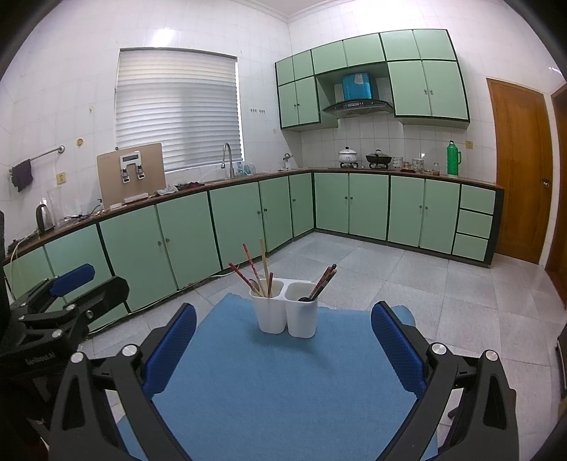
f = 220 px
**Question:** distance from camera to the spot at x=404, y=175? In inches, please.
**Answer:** Approximately 69.1in

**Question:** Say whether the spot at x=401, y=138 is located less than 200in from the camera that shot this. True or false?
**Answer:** True

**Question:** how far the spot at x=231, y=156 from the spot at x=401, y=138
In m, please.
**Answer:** Approximately 1.932m

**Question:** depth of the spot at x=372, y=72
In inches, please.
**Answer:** Approximately 70.0in

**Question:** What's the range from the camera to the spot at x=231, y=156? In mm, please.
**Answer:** Approximately 2054mm

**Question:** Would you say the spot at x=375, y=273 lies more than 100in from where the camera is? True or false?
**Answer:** False

